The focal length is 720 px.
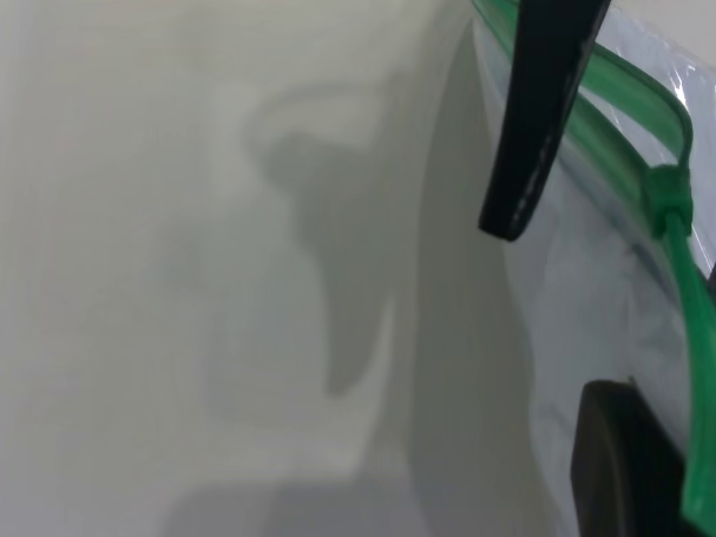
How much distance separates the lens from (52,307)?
288 mm

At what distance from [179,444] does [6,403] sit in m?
0.07

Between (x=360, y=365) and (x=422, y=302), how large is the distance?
0.04 m

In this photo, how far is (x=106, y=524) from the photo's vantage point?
10.33 inches

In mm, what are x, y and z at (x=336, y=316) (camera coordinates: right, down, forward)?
(-9, 20, 295)

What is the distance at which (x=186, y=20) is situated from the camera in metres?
0.34

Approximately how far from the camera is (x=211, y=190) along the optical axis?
31.1 centimetres

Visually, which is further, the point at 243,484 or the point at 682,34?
the point at 682,34

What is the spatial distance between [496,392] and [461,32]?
17.4 centimetres

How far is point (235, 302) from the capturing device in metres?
0.29

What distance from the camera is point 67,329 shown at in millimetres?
285

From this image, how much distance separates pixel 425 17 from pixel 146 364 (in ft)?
0.68

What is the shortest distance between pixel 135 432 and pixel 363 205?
13.0 cm

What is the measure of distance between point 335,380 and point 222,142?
11.7cm

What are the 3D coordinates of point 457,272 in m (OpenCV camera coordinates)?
(0.042, 0.002, 0.306)

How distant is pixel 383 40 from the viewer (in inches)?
13.59

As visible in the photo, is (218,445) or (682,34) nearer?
(218,445)

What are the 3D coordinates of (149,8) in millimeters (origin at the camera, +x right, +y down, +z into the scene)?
(-97, -121, 340)

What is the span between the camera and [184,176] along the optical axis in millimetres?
312

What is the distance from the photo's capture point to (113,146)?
0.31m
